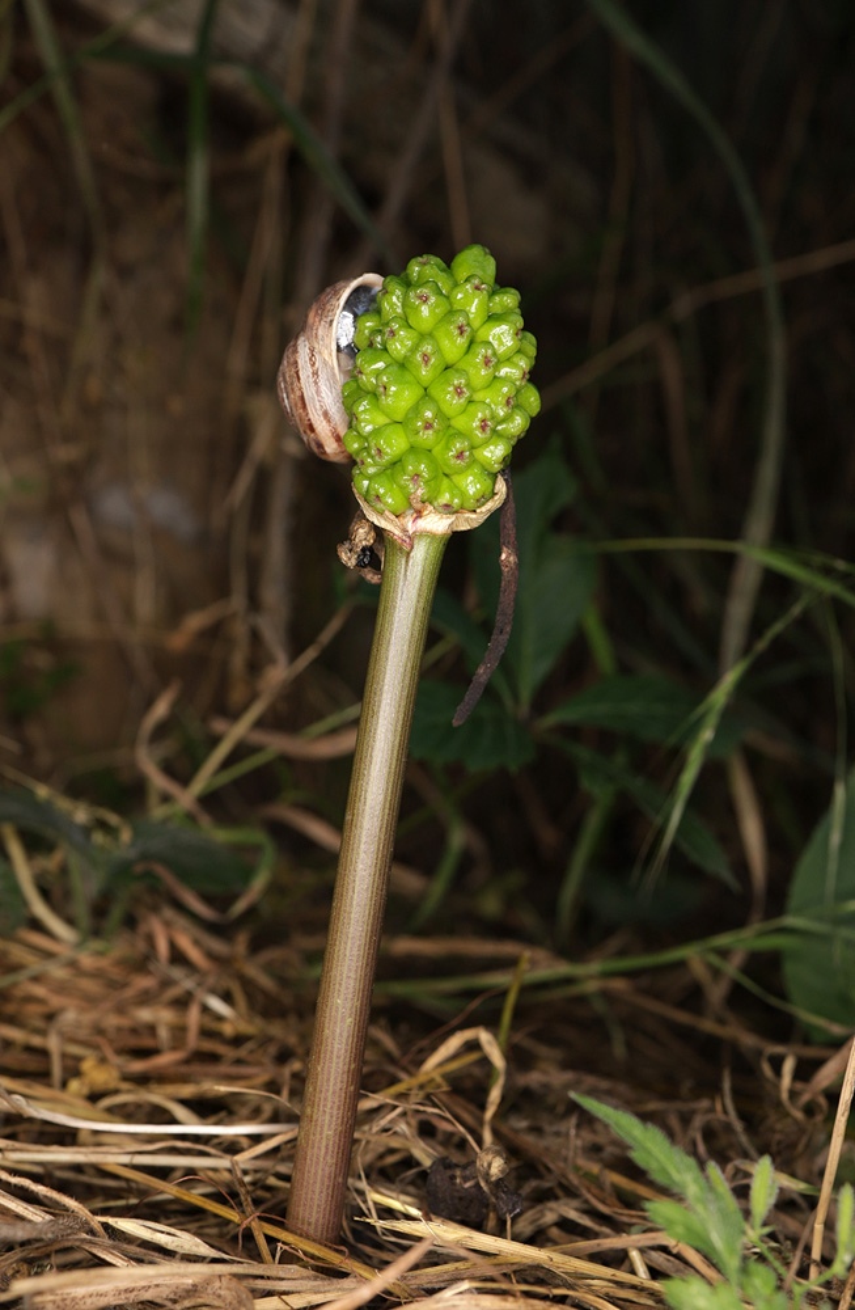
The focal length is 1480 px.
check: width of the green berry cluster < 5.5 cm? Answer yes or no.
Yes
How long is the green berry cluster from one end to the other (cm)? Digits only.
3.8
How wide does the hand have to open to take the thick plant stem at pixel (362, 890) (cm)? Digits only.
0.7
What is the true length of the thick plant stem at pixel (362, 890), not its size in pixels (cm)? Digits only.
10.6
What's the real length of the snail shell at pixel (324, 366), longest dimension (cm)? Digits only.
2.6
